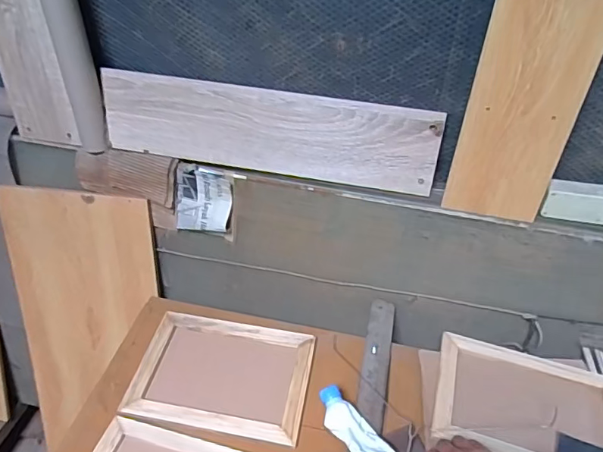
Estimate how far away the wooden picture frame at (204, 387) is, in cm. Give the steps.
Edge pixels: (139, 364), (306, 395)
Physical size ≈ 29.9 cm
Apparent size = √((306 - 139)² + (395 - 364)²) = 170 px
Focal length ≈ 470 px
Distance = focal length × physical size / apparent size = 470 × 29.9 / 170 = 82.7 cm
